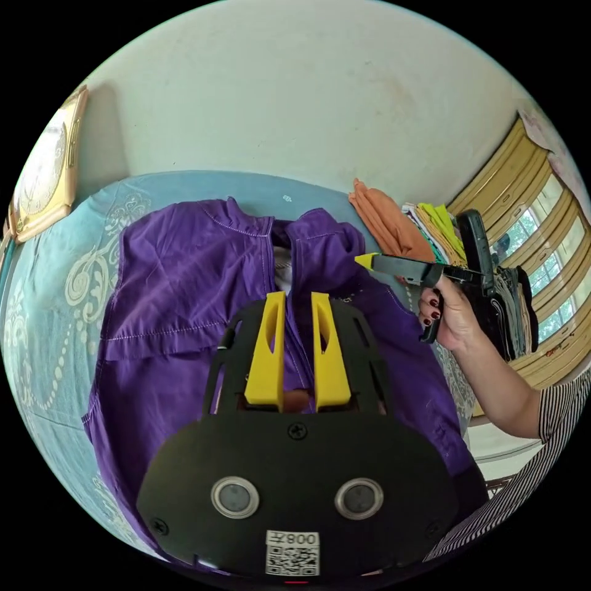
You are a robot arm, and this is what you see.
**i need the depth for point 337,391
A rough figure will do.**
6 cm

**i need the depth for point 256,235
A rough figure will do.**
27 cm

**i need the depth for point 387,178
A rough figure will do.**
65 cm

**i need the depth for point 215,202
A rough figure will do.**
28 cm

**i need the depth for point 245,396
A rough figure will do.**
6 cm

